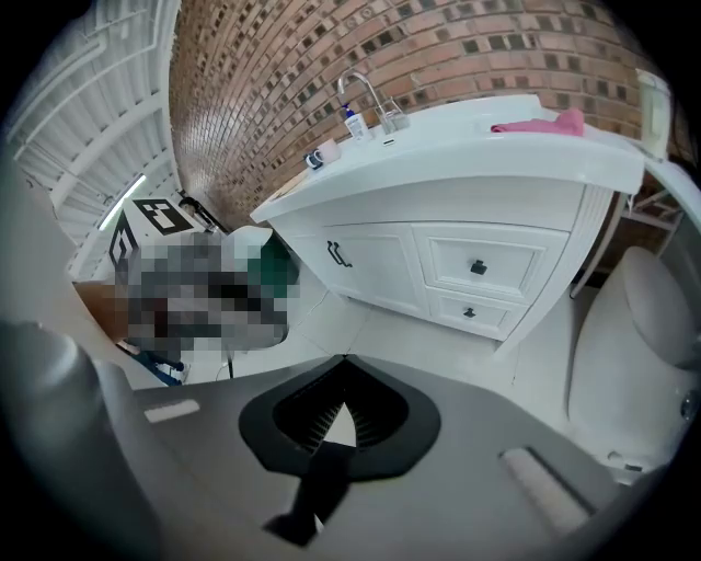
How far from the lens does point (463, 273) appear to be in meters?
0.37

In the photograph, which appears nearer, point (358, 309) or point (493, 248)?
point (493, 248)

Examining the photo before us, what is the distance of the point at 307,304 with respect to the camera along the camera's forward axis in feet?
4.38

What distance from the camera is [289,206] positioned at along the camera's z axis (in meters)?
0.49

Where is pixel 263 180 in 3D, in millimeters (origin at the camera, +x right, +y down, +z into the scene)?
(-789, -869, 1276)

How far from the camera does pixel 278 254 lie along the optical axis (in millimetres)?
1451

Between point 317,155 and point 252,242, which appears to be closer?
point 317,155

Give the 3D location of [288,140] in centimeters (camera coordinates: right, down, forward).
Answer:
(-39.5, -86.2, 84.4)

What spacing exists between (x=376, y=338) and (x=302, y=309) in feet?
2.26

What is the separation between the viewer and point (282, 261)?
148.6 centimetres

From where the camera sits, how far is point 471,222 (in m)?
0.27

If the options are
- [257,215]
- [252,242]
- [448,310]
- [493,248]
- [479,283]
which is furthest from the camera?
[252,242]

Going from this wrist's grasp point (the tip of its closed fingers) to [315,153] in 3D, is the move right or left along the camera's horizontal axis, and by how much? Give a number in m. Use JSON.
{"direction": "left", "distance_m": 0.168}

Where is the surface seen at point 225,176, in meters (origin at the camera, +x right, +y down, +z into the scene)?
(-1.512, -1.197, 1.533)

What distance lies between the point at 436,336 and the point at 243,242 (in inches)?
70.80

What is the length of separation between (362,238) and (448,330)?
25.58 inches

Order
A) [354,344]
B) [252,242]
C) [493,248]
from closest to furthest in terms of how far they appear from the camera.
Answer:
[493,248] → [354,344] → [252,242]

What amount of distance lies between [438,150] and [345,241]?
398 mm

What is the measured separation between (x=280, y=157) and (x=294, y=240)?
754mm

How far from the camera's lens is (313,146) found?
81.1cm

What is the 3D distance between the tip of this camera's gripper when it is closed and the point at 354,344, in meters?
0.90

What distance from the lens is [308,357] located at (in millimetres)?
1014

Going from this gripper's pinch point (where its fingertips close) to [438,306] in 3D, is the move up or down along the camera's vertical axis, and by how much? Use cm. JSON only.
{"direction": "down", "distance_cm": 5.5}

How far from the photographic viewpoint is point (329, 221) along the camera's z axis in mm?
507

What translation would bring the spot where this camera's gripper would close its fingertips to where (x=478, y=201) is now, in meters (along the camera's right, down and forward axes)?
(0.226, -0.182, 0.122)

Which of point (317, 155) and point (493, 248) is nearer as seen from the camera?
point (493, 248)

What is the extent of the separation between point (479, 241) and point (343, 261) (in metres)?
0.46
